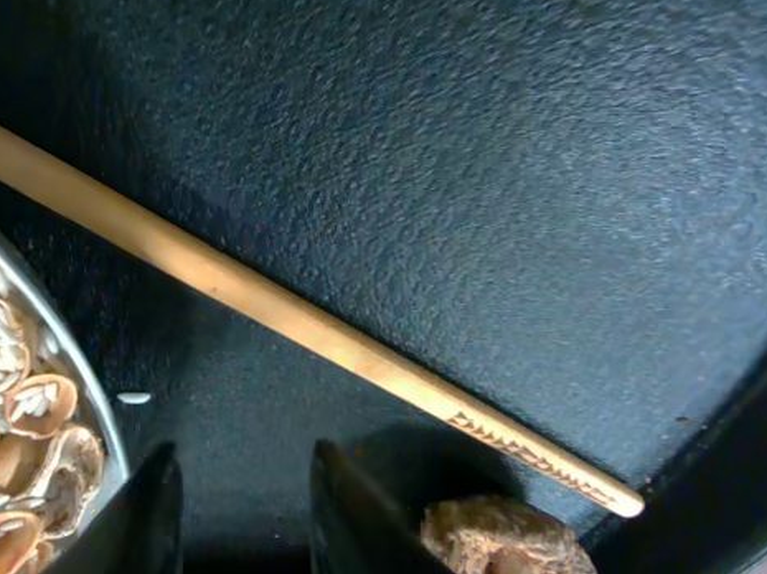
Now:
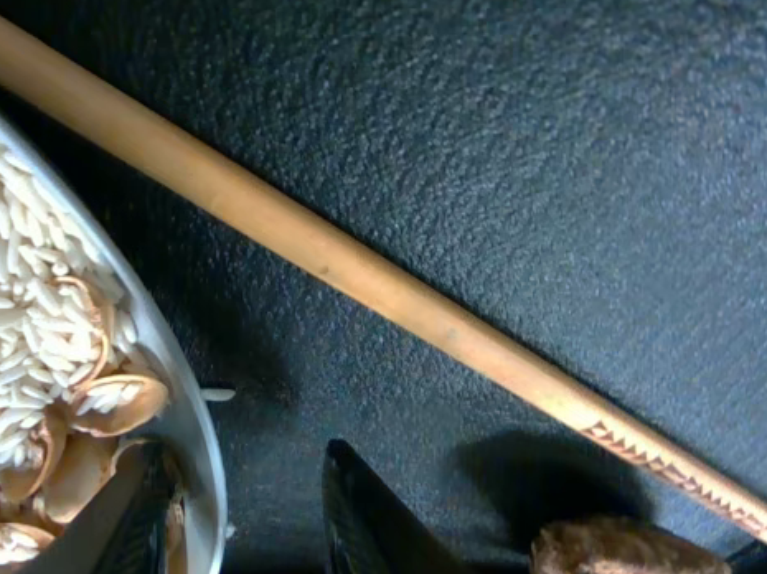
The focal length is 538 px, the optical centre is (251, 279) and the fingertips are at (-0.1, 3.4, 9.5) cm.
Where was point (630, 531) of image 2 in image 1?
[495, 506]
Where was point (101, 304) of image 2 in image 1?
[23, 321]
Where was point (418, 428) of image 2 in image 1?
[314, 423]
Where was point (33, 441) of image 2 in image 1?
out of view
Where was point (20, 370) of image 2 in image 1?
out of view
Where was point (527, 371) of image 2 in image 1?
[392, 371]
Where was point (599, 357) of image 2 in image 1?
[463, 359]
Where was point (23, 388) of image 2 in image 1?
out of view
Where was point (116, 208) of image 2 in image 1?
[37, 240]
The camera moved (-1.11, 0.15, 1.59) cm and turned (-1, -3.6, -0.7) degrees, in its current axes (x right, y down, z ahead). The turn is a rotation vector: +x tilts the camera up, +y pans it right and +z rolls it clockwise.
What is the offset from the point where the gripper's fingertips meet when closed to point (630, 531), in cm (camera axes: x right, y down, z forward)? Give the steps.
In image 1: (495, 506)
Lens distortion: small
With the camera's turn undone = (495, 506) rotated by (1, 3.6, 0.7) degrees = (532, 505)
Parallax in x = 532 − 630 = -98 px
Pixels from centre = 532 − 251 = 281 px
Depth = (focal length × move right − pixels from centre × move ahead) / parallax = (538 × (-1.11) − 281 × 1.59) / (-98) = (-597.18 − 446.79) / (-98) = -1043.97 / (-98) = 10.7 cm
Right of the camera ≈ 7.7 cm
Down from the camera ≈ 5.1 cm
From the fingertips = (right, down, depth) − fingertips = (7.7, 5.1, 10.7) − (-0.1, 3.4, 9.5) = (7.8, 1.7, 1.2) cm
Is that point where the fingertips would close? no
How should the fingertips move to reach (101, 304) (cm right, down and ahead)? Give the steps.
In image 1: (23, 321)
Lens distortion: small
With the camera's turn undone = (23, 321) rotated by (1, 3.6, 0.7) degrees = (62, 308)
Parallax in x = 62 − 101 = -39 px
Pixels from centre = 62 − 251 = -189 px
Depth = (focal length × move right − pixels from centre × move ahead) / parallax = (538 × (-1.11) − (-189) × 1.59) / (-39) = (-597.18 − (-300.51)) / (-39) = -296.67 / (-39) = 7.6 cm
Right of the camera = (x − centre x) × depth / focal length = (101 − 251) × 7.6 / 538 = -2.1 cm
Down from the camera = (y − centre y) × depth / focal length = (304 − 279) × 7.6 / 538 = 0.4 cm
From the fingertips = (right, down, depth) − fingertips = (-2.1, 0.4, 7.6) − (-0.1, 3.4, 9.5) = (-2.0, -3.0, -1.9) cm
Is that point where the fingertips would close? no
